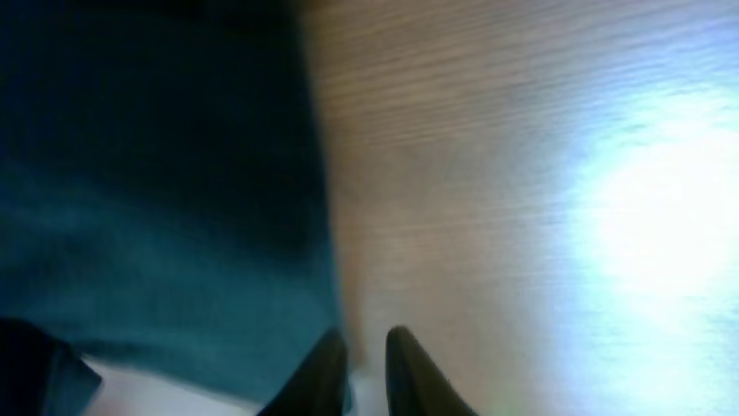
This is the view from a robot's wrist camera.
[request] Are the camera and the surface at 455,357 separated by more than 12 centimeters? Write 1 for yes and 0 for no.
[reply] 1
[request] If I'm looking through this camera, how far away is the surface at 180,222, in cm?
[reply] 13.2 centimeters
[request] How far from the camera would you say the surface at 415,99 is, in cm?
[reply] 9.8 centimeters
